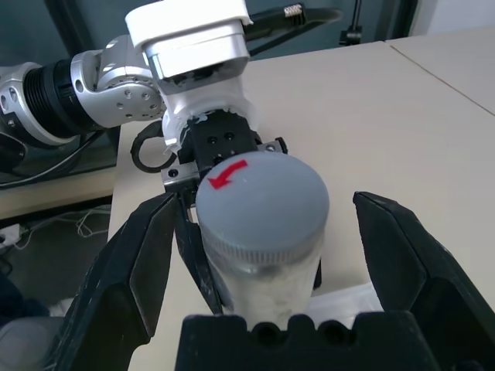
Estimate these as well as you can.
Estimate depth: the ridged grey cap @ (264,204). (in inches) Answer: 4.8 inches
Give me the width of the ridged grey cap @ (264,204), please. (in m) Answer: 0.053 metres
